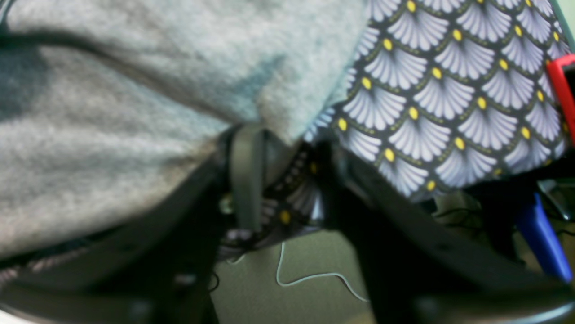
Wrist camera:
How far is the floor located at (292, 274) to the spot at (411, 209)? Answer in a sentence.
In the real scene, the floor located at (292, 274) and the spot at (411, 209) are separated by 82.0 cm, point to point.

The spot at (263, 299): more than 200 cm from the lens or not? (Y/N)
N

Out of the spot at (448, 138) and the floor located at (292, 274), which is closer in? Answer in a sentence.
The spot at (448, 138) and the floor located at (292, 274) differ in depth, and the closer of them is the spot at (448, 138).

